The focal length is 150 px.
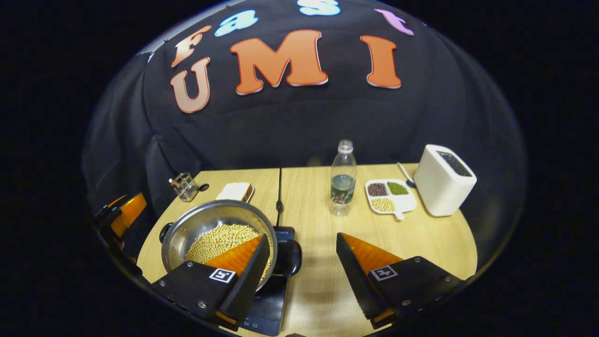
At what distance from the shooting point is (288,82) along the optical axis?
17.36 inches

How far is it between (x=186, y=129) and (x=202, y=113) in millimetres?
167

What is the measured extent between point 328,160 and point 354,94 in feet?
1.135

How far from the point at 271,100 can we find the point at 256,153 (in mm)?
277

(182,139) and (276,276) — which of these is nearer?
(276,276)

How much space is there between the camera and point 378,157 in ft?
2.090

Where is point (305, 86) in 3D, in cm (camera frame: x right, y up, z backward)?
(3.5, 39.5, -45.4)

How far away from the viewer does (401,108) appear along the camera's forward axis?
458 millimetres

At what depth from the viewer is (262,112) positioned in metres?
0.536

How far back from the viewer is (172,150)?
713mm

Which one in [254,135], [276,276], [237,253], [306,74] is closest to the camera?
[237,253]

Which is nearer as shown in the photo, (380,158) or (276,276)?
(276,276)

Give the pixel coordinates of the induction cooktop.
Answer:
(269, 304)

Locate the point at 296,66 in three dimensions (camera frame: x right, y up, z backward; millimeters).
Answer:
(3, 467, -394)

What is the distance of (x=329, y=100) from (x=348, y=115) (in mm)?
97

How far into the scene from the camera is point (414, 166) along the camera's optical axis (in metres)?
0.588

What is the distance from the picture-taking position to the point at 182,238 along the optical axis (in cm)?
27.3

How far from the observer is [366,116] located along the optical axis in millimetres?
511
